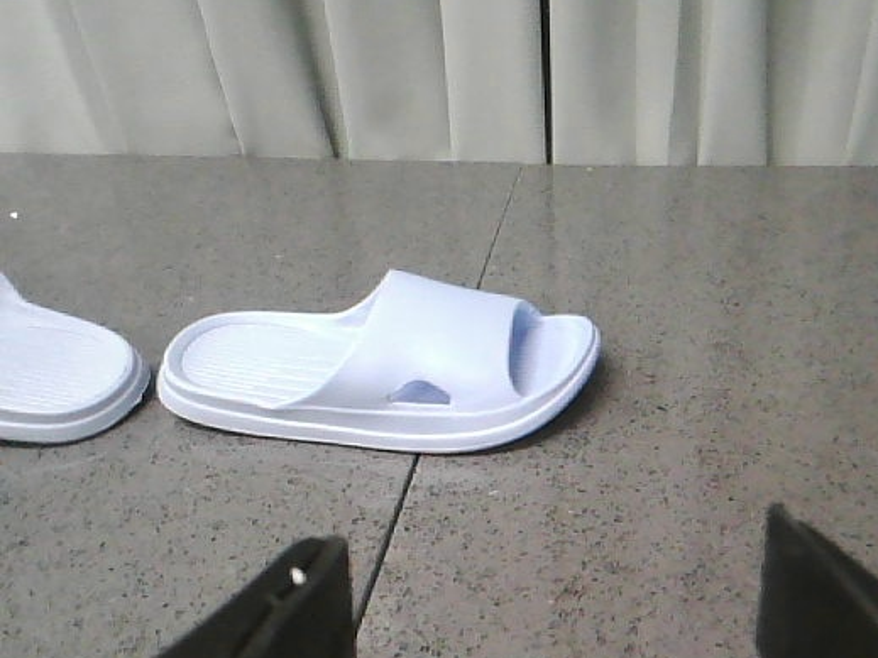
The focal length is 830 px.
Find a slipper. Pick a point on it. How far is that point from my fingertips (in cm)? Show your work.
Where the fingertips would meet: at (557, 593), depth ≈ 11.7 cm
Slipper: at (433, 366), depth ≈ 41.8 cm
Ahead = object depth − fingertip depth = 41.8 − 11.7 = 30.1 cm
Right of the fingertips ≈ -5.4 cm
Down from the fingertips ≈ -3.1 cm
Total distance = √(ahead² + right² + down²) = √(30.1² + (-5.4)² + (-3.1)²) = 30.7 cm
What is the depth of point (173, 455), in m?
0.431
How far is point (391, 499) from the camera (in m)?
0.398
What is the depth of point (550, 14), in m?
0.677
